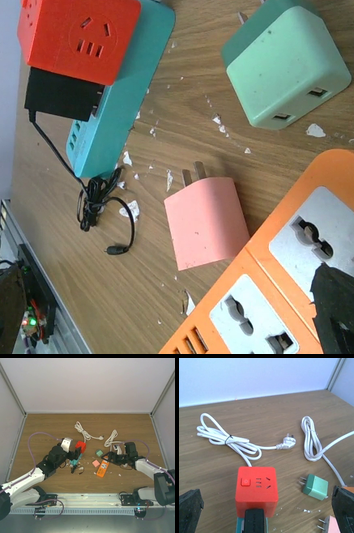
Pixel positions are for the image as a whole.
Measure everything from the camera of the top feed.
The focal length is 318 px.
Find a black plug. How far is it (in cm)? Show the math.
Location: (64, 94)
Opposite edges: (27, 88), (96, 106)
Size in the image = sqrt((96 - 27)^2 + (106 - 88)^2) = 71 px
True size ≈ 5.1 cm
Depth = focal length * true size / size in the image = 318 * 5.1 / 71 = 22.8 cm
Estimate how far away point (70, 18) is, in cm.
18.6
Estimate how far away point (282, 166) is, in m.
0.15
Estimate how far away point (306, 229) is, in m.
0.12
